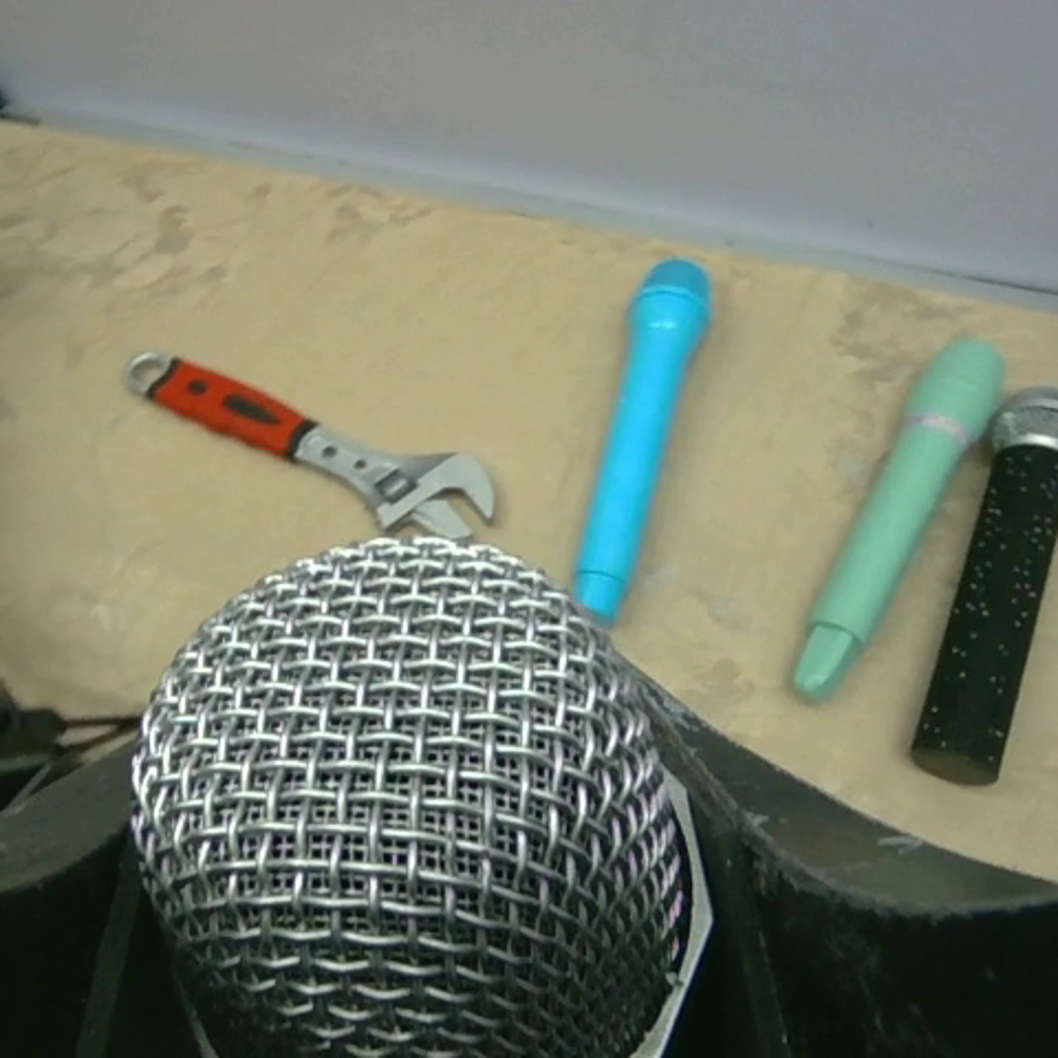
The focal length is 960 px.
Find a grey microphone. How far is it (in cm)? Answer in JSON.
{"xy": [424, 880], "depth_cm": 6.7}
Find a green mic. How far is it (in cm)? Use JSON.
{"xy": [955, 391], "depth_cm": 52.6}
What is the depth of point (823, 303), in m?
0.61
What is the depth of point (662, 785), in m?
0.08
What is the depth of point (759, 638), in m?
0.51
